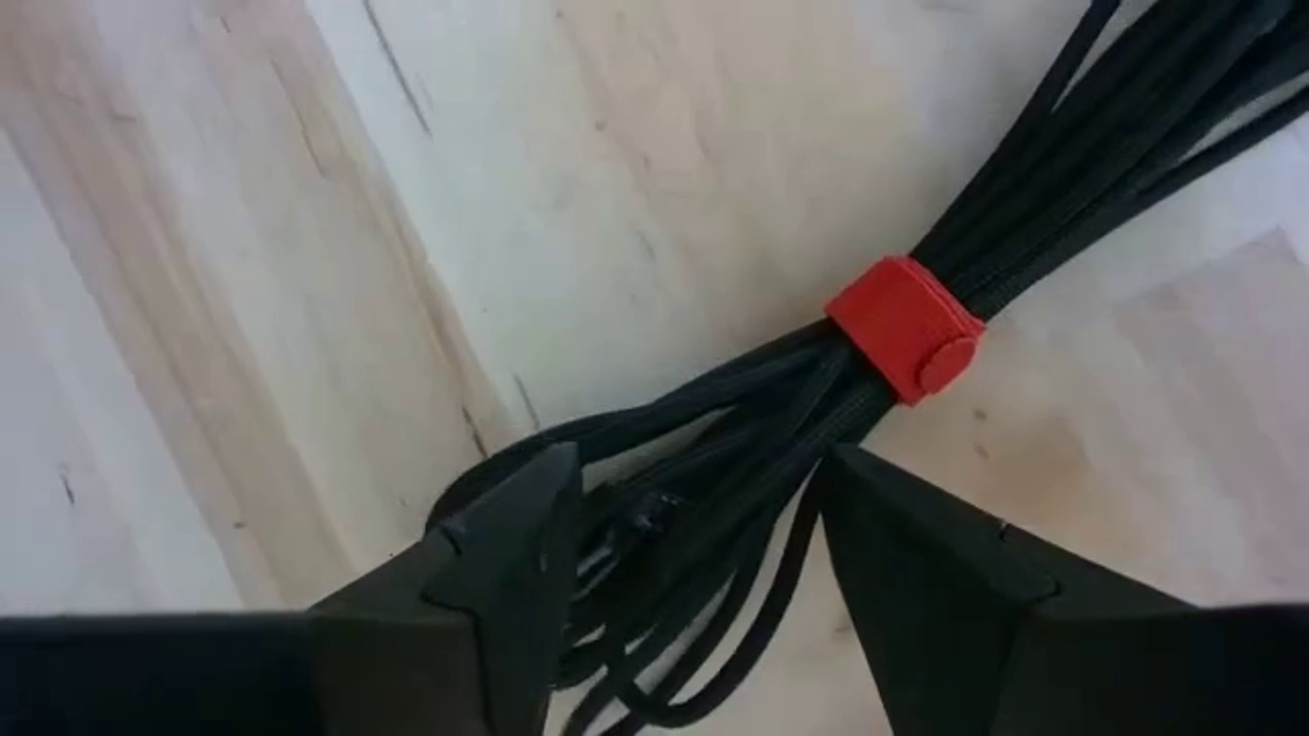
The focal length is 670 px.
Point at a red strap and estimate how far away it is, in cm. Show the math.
Pixel: (896, 313)
Endpoints: (866, 272), (953, 377)
Size in pixels = √((953 - 866)² + (377 - 272)²) = 136 px
Real size ≈ 2.2 cm
Depth = focal length × real size / size in pixels = 670 × 2.2 / 136 = 10.8 cm
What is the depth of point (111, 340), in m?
0.142
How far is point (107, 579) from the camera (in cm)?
14.3
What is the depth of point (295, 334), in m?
0.136
